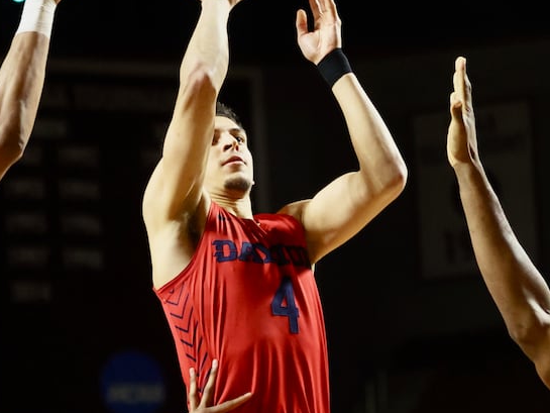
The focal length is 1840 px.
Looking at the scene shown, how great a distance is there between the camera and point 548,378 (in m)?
5.05

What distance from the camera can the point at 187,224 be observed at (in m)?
5.66

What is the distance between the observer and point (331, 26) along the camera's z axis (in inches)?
244

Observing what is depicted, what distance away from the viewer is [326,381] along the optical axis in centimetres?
558

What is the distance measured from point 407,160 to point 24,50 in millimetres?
17764

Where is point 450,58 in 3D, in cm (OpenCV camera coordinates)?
(216, -182, 2306)

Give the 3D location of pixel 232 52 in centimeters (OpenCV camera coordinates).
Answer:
(-48, -174, 2094)

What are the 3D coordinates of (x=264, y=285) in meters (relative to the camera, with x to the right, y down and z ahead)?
(-0.03, 0.24, 5.57)

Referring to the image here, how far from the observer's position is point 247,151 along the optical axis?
6.06m

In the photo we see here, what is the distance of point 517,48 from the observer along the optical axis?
75.3 feet

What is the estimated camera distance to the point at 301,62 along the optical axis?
23.1 meters

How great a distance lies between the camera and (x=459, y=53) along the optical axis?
74.4ft

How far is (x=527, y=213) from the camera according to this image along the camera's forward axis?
22549 mm
